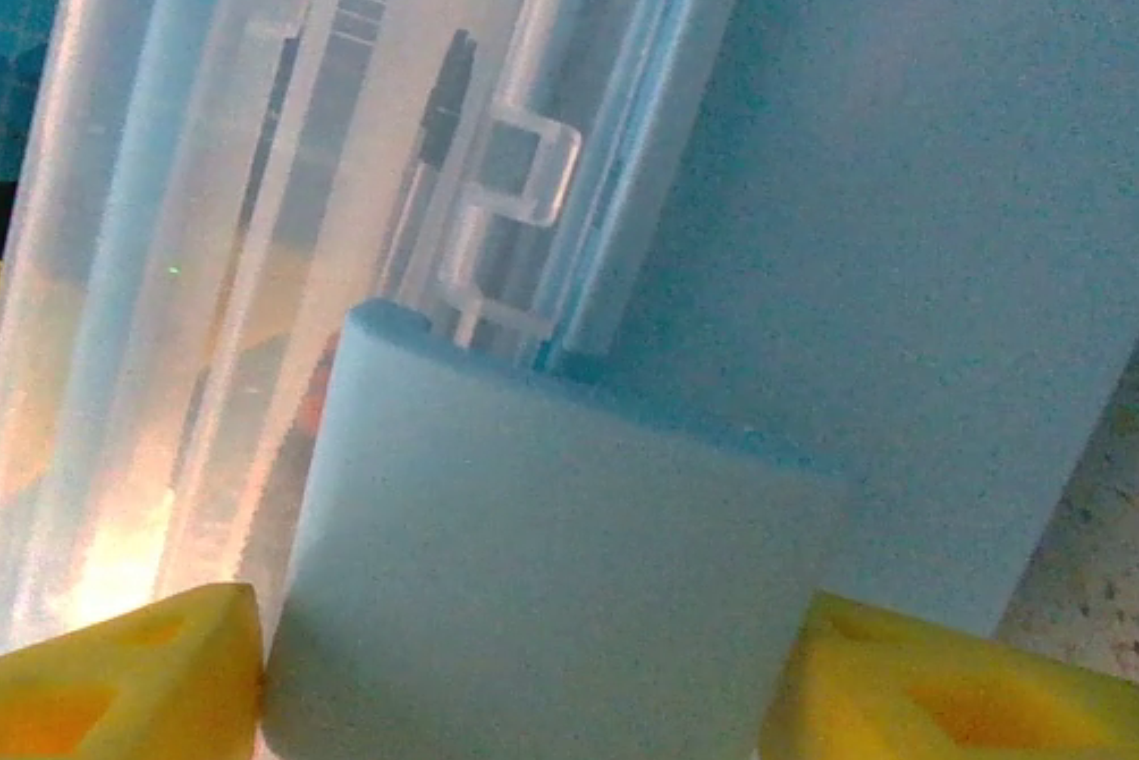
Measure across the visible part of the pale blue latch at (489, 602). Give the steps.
Physical span ≈ 4.4 cm
Edges: (298, 535), (765, 700)
Span in pixels = sqrt((765 - 298)^2 + (700 - 535)^2) = 495 px
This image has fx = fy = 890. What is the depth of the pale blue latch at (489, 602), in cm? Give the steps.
Distance from the camera = focal length * physical span / span in pixels = 890 * 4.4 / 495 = 7.9 cm
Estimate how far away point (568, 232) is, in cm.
9.6
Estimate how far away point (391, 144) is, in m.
0.099
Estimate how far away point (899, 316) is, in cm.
9.6
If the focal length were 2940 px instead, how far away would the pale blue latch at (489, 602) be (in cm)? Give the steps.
Distance from the camera = focal length * physical span / span in pixels = 2940 * 4.4 / 495 = 26.1 cm
